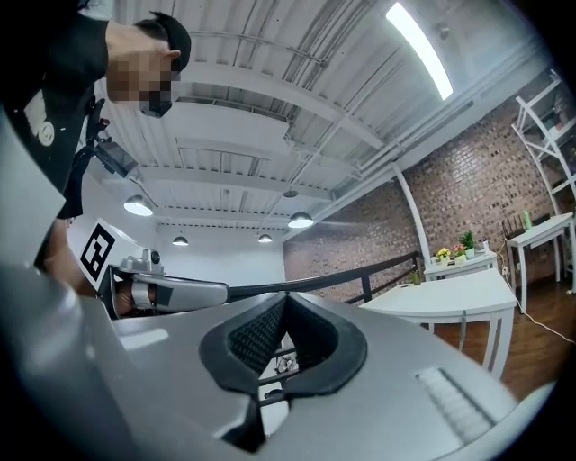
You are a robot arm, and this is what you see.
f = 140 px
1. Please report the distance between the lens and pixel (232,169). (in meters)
It's roughly 2.40 meters from the lens.
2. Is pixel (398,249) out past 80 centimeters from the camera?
Yes
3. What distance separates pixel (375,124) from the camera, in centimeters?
172 centimeters or so.
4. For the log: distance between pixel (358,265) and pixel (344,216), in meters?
~1.10 meters
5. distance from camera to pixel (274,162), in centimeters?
It's about 241 centimeters away.
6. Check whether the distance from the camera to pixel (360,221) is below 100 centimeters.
No
